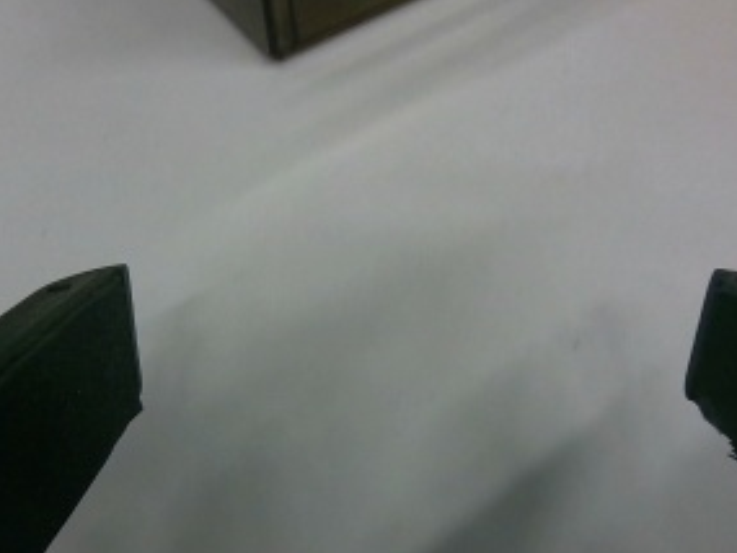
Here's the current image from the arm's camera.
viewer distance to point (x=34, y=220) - 15 cm
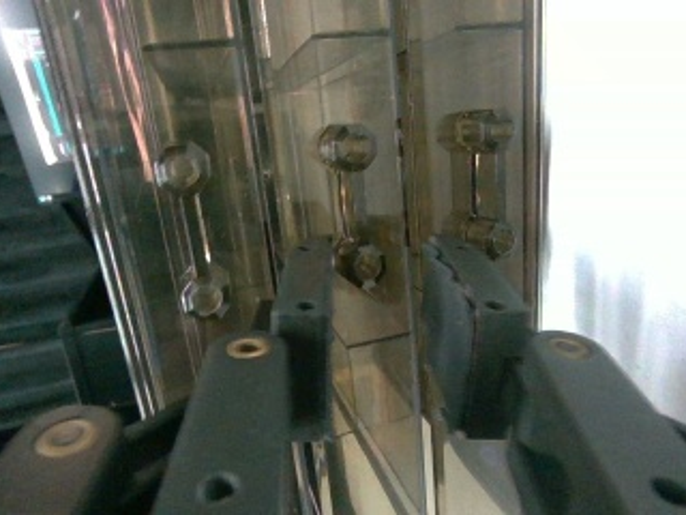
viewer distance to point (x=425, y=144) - 10 cm
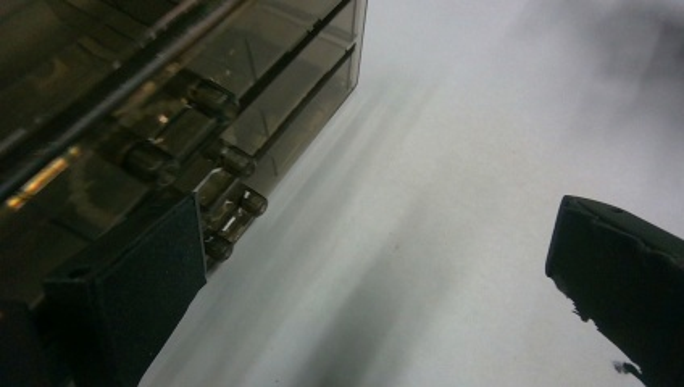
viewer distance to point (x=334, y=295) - 16 cm
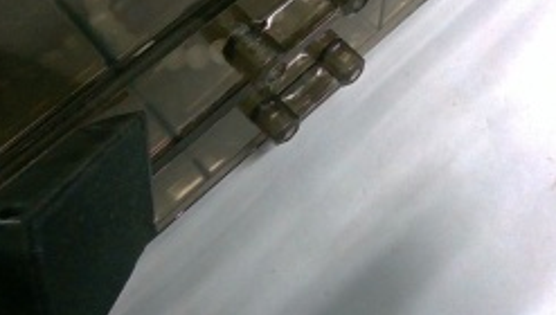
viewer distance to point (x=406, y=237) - 14 cm
